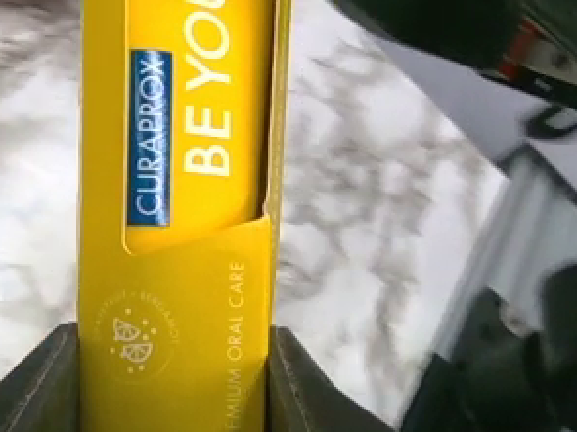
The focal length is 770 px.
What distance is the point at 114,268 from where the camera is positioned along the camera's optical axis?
0.416ft

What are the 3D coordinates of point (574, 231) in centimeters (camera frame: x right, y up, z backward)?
(26.1, -1.5, -73.1)

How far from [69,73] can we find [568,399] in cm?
35.2

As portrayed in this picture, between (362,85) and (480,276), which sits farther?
(362,85)

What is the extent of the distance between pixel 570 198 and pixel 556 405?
343mm

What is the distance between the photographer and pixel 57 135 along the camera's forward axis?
1.436 feet

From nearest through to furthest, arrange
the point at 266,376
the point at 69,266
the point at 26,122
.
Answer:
the point at 266,376 → the point at 69,266 → the point at 26,122

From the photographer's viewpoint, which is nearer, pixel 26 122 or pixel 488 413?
pixel 26 122

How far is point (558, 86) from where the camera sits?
0.804 ft

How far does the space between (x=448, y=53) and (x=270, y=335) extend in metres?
0.161

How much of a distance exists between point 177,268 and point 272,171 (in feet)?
0.080

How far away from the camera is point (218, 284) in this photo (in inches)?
4.98

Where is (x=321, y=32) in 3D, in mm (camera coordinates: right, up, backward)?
(26, 154, -655)

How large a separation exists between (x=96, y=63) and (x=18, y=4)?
1.250 ft

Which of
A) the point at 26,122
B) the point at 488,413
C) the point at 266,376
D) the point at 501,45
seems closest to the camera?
the point at 266,376

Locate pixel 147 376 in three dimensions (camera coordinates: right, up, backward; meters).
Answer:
(-0.024, -0.027, -0.126)

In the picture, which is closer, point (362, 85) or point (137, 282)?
point (137, 282)

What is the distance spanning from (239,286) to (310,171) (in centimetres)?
43.1

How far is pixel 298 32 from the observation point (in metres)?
0.632

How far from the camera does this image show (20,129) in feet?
1.388

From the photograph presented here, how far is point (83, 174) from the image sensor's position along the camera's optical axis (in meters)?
0.126

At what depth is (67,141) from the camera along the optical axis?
0.439 m

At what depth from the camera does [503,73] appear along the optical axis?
0.823ft
